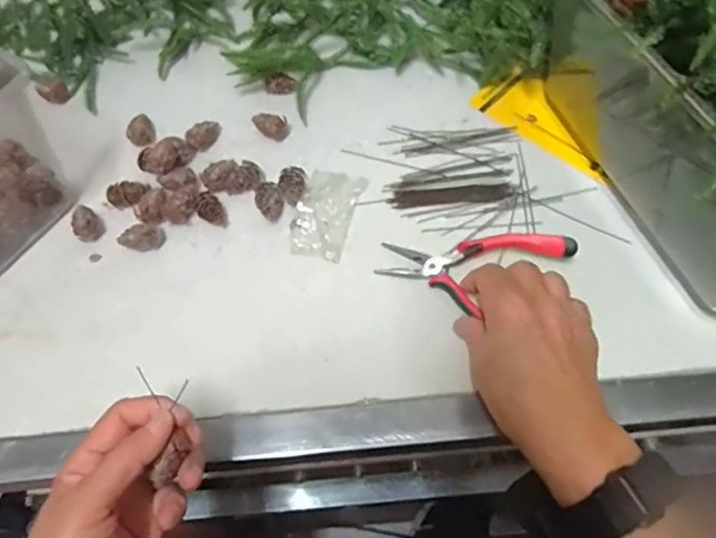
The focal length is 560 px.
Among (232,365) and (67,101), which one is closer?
(232,365)

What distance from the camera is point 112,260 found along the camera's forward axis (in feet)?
1.557

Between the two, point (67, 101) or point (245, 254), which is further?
point (67, 101)

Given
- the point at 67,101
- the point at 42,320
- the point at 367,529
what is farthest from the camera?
the point at 367,529

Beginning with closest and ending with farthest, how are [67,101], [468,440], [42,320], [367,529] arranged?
[468,440] → [42,320] → [67,101] → [367,529]

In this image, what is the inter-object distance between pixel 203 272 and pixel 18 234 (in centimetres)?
16.2

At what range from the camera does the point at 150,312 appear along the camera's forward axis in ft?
1.475

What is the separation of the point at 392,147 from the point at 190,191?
0.629 ft

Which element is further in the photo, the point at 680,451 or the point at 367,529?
the point at 367,529

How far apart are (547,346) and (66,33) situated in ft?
1.886

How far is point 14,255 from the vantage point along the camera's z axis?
466mm

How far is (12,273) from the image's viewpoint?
18.31 inches

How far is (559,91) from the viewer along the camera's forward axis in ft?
1.770

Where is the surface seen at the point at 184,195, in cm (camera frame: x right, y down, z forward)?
(-15.1, -6.4, 47.5)

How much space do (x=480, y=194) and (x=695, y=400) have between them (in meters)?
0.215

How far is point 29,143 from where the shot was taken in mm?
521

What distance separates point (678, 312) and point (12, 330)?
0.512 meters

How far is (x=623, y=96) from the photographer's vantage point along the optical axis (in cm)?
52.6

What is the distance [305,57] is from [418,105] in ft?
0.409

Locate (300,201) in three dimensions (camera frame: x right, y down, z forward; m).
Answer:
(-0.051, -0.059, 0.484)

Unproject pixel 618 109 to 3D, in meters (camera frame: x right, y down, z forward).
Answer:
(0.242, -0.149, 0.523)

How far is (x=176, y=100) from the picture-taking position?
0.568 meters

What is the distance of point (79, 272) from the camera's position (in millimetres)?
466
